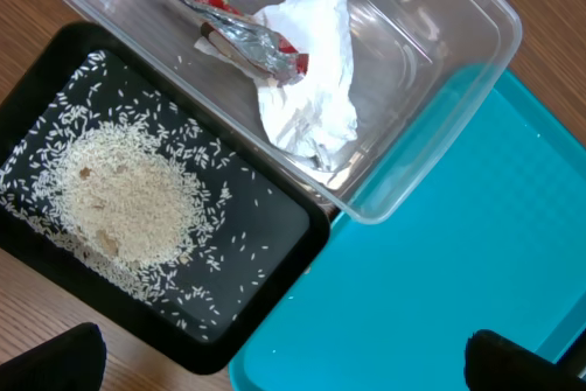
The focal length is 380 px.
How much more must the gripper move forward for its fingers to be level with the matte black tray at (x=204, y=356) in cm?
19.9 cm

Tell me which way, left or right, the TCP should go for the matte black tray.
left

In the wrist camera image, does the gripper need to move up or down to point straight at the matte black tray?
down

